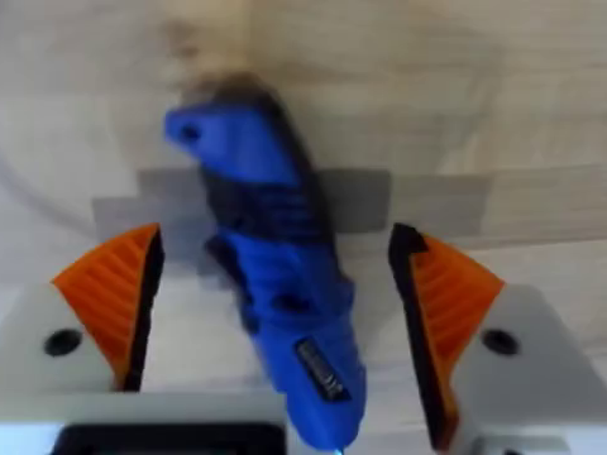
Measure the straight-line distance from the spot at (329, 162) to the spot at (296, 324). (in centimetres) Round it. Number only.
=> 7
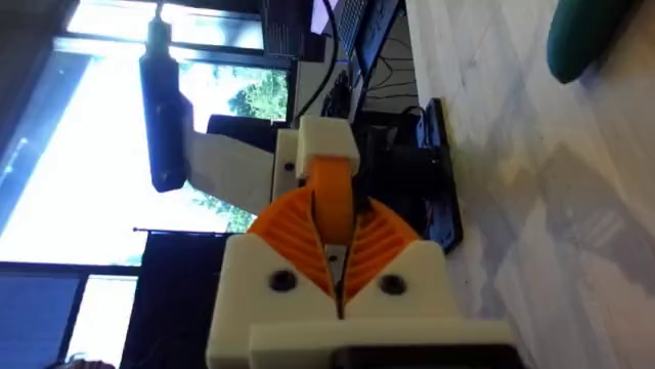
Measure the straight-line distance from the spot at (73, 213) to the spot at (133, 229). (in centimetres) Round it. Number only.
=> 43
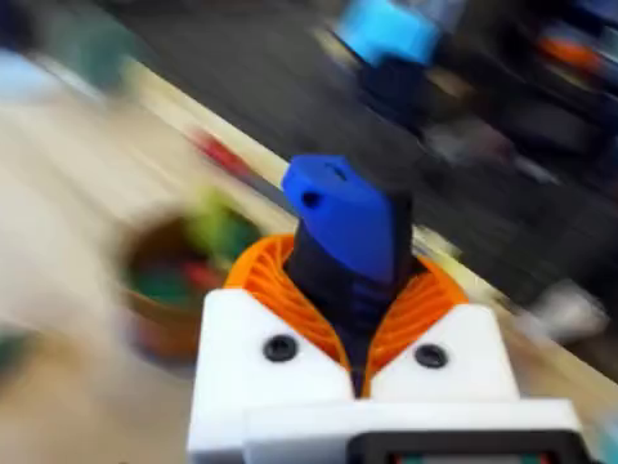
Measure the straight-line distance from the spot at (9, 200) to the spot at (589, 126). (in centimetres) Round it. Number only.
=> 296
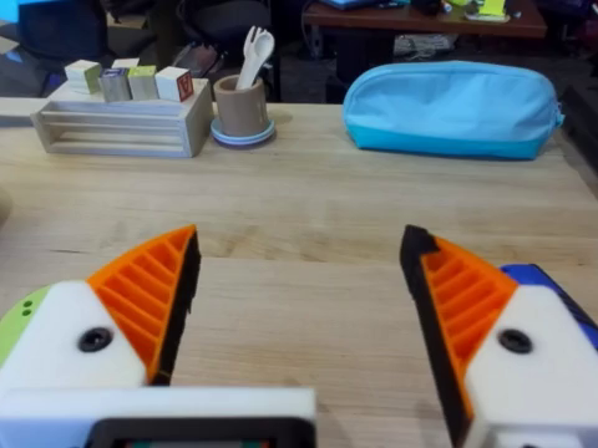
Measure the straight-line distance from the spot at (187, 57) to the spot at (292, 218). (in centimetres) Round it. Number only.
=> 252
